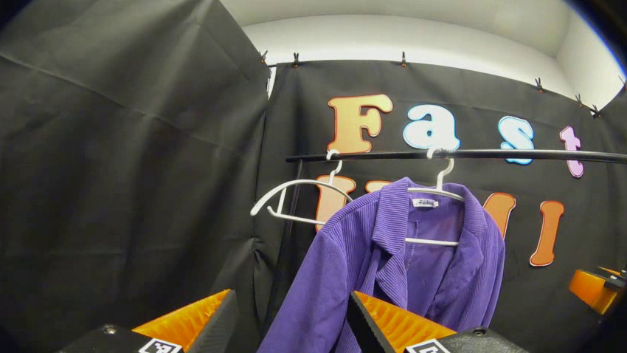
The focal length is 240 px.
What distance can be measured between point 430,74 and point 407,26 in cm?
126.7

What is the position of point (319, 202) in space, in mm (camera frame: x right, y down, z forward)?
(25, 114, 897)

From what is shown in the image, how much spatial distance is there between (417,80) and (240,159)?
87.2cm

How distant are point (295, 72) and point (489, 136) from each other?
992mm

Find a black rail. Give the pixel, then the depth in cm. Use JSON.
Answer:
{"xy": [474, 154], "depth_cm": 33.6}

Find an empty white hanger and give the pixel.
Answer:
[297, 200]

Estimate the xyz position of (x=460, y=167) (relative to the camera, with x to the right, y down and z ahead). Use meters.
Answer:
(0.588, -0.047, 0.809)

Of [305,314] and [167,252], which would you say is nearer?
[305,314]

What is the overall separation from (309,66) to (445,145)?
2.614 feet

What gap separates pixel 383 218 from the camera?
0.32m

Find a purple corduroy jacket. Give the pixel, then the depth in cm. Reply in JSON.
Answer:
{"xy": [386, 285], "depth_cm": 28.5}

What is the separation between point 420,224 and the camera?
1.240 ft

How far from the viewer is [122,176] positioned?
0.40 metres

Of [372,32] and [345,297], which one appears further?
[372,32]

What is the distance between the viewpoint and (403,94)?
91.1 centimetres

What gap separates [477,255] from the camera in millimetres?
309

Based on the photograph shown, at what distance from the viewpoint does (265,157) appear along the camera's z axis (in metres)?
1.02

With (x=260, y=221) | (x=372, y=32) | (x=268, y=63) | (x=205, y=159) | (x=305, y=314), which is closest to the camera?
(x=305, y=314)

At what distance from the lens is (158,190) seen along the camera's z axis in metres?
0.51

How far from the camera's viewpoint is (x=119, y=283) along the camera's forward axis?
0.35m
